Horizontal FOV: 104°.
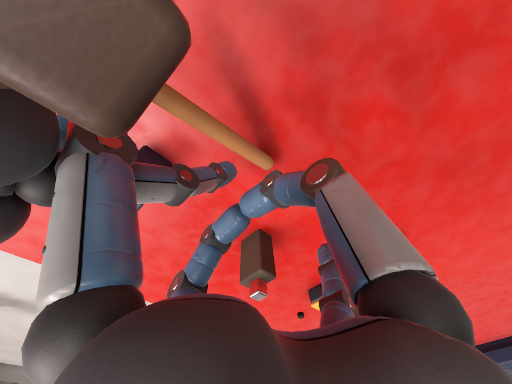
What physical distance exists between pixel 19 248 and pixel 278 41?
647mm

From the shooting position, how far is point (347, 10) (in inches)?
8.86

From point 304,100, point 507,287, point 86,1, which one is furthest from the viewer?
point 507,287

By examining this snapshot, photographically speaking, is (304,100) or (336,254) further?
(304,100)

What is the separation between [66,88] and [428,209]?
532mm

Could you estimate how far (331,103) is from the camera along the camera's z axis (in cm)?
28.1

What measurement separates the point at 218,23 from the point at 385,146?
29.5 centimetres

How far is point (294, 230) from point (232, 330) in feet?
1.34

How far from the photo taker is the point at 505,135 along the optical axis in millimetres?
316

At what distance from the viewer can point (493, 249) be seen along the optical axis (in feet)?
1.58

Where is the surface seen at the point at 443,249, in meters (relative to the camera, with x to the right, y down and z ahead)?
(0.450, 0.138, 0.476)

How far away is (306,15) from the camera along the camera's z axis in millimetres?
226

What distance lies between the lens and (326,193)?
83 millimetres

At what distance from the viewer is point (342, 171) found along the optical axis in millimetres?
91

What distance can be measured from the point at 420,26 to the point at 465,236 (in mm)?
464

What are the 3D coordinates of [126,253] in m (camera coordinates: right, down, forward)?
(-0.036, 0.017, 0.056)

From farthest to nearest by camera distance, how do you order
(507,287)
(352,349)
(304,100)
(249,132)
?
(507,287) > (249,132) > (304,100) > (352,349)

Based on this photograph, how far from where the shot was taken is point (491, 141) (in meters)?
0.32

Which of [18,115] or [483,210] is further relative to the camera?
[483,210]

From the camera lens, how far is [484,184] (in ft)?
1.21

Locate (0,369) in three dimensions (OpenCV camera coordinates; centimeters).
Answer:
(-393.7, 273.5, 305.6)

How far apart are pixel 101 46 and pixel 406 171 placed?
43.3 centimetres

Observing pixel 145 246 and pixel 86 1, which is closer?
pixel 86 1
